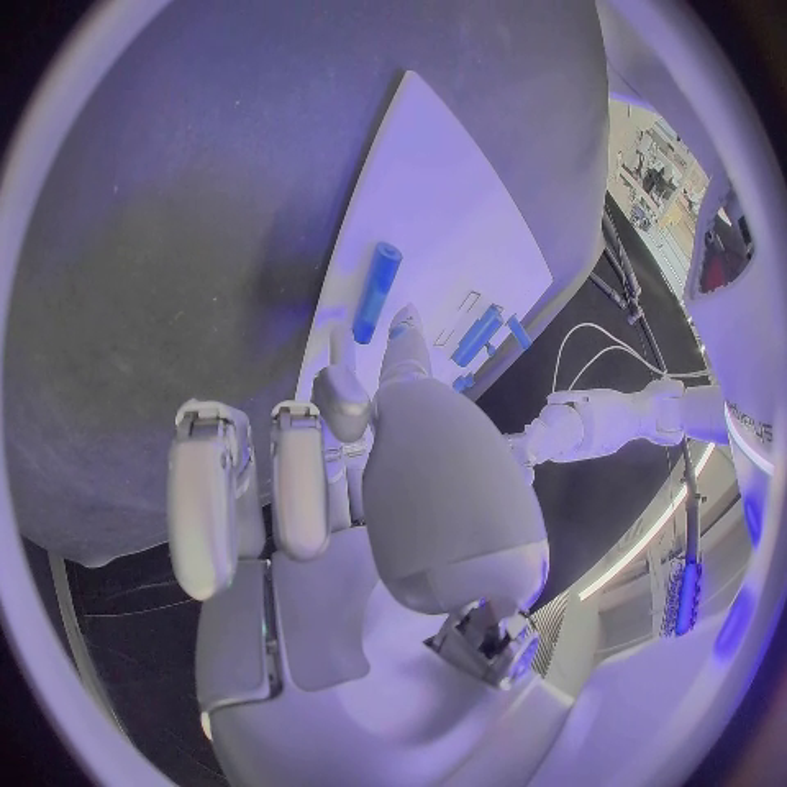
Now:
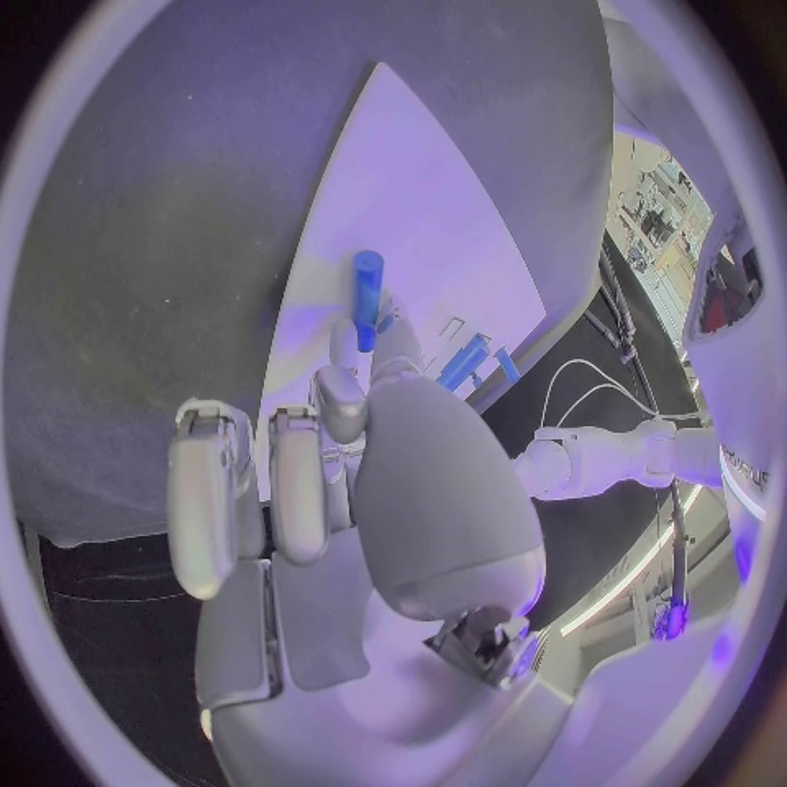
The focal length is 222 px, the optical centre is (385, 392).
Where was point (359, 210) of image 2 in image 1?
[391, 204]
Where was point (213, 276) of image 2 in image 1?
[260, 273]
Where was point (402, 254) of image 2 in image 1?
[426, 239]
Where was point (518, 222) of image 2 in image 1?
[526, 198]
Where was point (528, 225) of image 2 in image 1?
[534, 200]
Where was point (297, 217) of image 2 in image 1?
[337, 213]
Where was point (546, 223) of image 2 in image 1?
[551, 196]
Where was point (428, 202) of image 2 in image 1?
[449, 191]
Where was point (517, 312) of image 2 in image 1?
[526, 281]
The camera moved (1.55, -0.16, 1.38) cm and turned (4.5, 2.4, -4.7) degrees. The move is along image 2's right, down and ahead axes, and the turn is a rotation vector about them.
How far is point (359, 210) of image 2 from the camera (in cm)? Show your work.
In image 1: (391, 204)
Lens distortion: too large to triangulate
Depth by eye ≈ 8.3 cm
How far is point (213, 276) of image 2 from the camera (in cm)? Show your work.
In image 1: (260, 273)
Lens distortion: too large to triangulate
Depth by eye ≈ 7.2 cm
